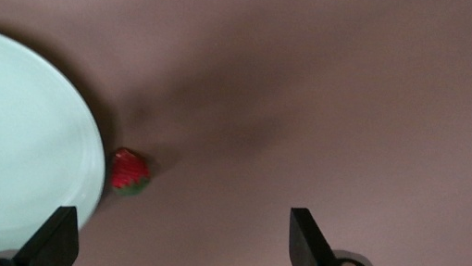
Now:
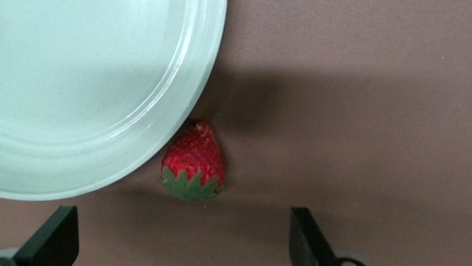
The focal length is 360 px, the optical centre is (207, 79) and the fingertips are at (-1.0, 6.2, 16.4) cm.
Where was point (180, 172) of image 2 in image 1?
[122, 186]
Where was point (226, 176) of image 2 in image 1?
[150, 168]
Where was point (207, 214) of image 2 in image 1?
[156, 191]
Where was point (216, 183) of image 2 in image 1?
[144, 178]
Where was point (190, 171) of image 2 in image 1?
[126, 182]
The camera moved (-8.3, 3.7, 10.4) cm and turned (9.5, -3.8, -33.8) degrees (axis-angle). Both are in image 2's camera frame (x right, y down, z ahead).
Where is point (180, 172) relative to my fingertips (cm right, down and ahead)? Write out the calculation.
Same point in image 1: (122, 186)
Lens distortion: small
Corrected for the turn = (122, 186) rotated by (-9.5, 3.8, 33.8) degrees = (78, 186)
Parallax in x = 78 − 180 = -102 px
Pixels from centre = 78 − 207 = -129 px
Depth = (focal length × move right − pixels from centre × move ahead) ÷ parallax = (360 × (-8.3) − (-129) × 10.4) ÷ (-102) = (-2988 − (-1341.6)) ÷ (-102) = -1646.4 ÷ (-102) = 16.1 cm
Right of the camera = (x − centre x) × depth ÷ focal length = (180 − 207) × 16.1 ÷ 360 = -1.2 cm
Down from the camera = (y − centre y) × depth ÷ focal length = (172 − 79) × 16.1 ÷ 360 = 4.2 cm
From the fingertips = (right, down, depth) − fingertips = (-1.2, 4.2, 16.1) − (-1.0, 6.2, 16.4) = (-0.2, -2.0, -0.3) cm
Would the fingertips close on that exact spot? no
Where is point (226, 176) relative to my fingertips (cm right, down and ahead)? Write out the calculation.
Same point in image 1: (150, 168)
Lens distortion: small
Corrected for the turn = (150, 168) rotated by (-9.5, 3.8, 33.8) degrees = (112, 187)
Parallax in x = 112 − 226 = -114 px
Pixels from centre = 112 − 207 = -95 px
Depth = (focal length × move right − pixels from centre × move ahead) ÷ parallax = (360 × (-8.3) − (-95) × 10.4) ÷ (-114) = (-2988 − (-988)) ÷ (-114) = -2000 ÷ (-114) = 17.5 cm
Right of the camera = (x − centre x) × depth ÷ focal length = (226 − 207) × 17.5 ÷ 360 = 0.9 cm
Down from the camera = (y − centre y) × depth ÷ focal length = (176 − 79) × 17.5 ÷ 360 = 4.7 cm
From the fingertips = (right, down, depth) − fingertips = (0.9, 4.7, 17.5) − (-1.0, 6.2, 16.4) = (1.9, -1.5, 1.1) cm
Would the fingertips close on that exact spot? maybe
